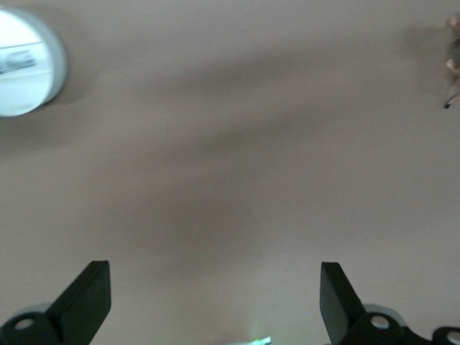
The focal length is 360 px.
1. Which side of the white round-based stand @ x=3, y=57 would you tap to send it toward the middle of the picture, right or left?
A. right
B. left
B
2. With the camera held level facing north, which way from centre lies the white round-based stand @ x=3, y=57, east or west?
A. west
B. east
A
